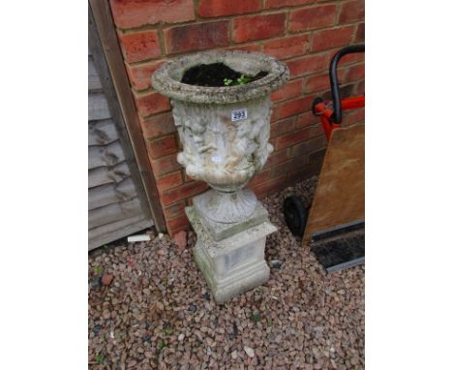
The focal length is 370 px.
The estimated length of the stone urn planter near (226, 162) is 2.7 ft.
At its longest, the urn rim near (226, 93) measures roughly 1.4 ft.
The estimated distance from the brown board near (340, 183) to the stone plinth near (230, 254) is 1.9 ft.
